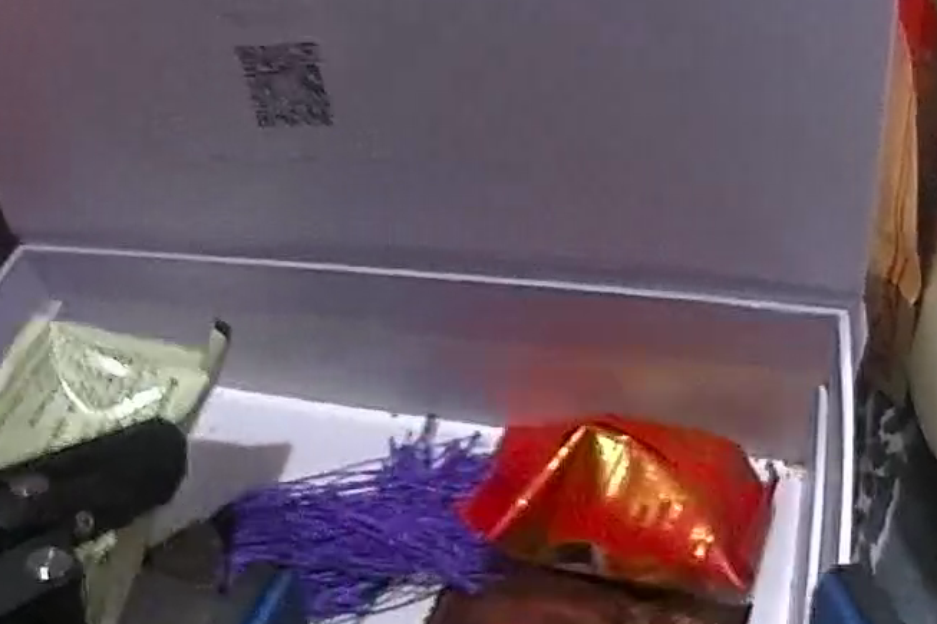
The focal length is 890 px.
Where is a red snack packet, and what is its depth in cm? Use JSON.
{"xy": [629, 499], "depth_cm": 17.1}
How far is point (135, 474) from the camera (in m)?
0.14
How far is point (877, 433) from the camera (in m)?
0.21
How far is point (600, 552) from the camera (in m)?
0.17
